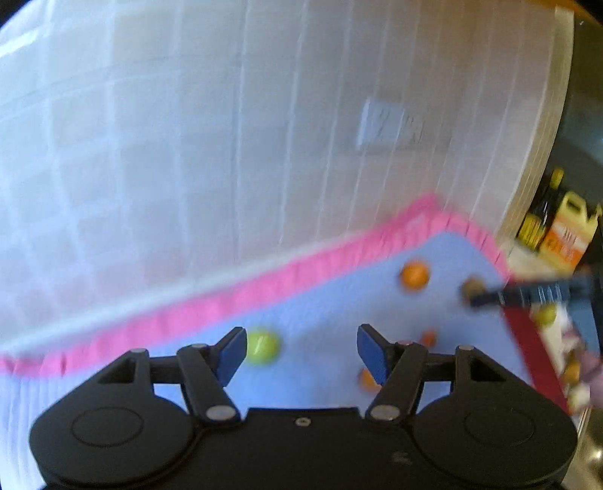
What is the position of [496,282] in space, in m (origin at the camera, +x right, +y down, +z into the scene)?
(0.425, 0.035, 0.514)

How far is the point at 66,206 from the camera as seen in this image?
0.809ft

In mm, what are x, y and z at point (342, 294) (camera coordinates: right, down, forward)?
(66, 48, 470)

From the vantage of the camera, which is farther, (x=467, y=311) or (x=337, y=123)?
(x=467, y=311)

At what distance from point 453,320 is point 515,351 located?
0.141m

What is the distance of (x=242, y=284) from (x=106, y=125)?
313 millimetres

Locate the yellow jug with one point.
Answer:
(568,233)

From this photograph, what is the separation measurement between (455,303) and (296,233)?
32.9 cm

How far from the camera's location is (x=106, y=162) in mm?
252

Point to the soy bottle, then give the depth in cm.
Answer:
(538, 215), 58.8 cm

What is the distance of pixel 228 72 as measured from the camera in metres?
0.261

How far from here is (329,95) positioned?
1.159 feet

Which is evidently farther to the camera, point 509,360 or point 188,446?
point 509,360

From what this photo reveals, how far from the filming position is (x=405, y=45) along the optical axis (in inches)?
13.25

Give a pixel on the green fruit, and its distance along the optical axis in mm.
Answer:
(261, 345), 344 mm

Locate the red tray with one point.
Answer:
(528,339)

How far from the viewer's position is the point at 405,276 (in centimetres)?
47.4

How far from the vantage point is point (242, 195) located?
38.9 centimetres

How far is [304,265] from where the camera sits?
1.610 ft

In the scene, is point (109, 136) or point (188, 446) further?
point (109, 136)

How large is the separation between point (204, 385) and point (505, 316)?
21.55 inches
